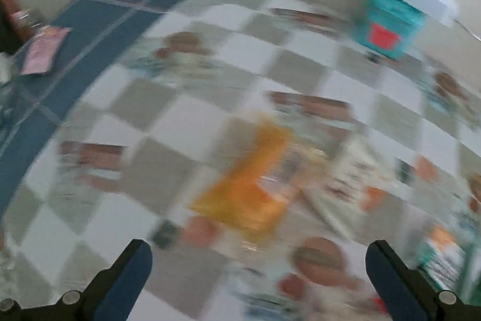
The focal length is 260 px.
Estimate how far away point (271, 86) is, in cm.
27.5
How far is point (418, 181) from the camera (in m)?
0.24
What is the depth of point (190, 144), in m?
0.24
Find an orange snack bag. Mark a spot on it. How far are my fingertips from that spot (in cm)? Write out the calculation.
Where the fingertips would meet: at (256, 236), depth ≈ 13.1 cm
Orange snack bag: at (254, 195), depth ≈ 18.6 cm
Ahead = object depth - fingertip depth = 18.6 - 13.1 = 5.5 cm
Right of the fingertips ≈ -0.2 cm
Down from the fingertips ≈ -1.5 cm
Distance = √(ahead² + right² + down²) = √(5.5² + (-0.2)² + (-1.5)²) = 5.7 cm
